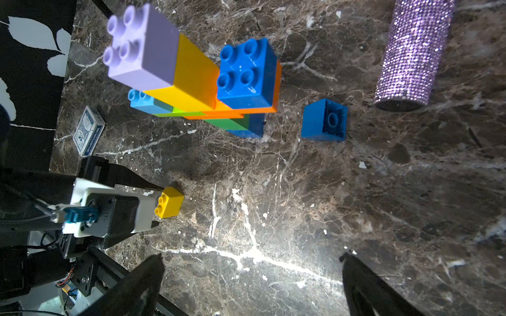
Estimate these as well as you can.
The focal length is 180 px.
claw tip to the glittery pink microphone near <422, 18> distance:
202mm
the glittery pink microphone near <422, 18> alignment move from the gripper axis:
127mm to the right, 119mm up
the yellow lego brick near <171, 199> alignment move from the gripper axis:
118mm to the left, 73mm down
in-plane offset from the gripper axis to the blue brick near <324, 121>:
71mm to the right, 44mm up
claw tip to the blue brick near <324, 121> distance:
139mm
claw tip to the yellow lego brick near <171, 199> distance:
202mm
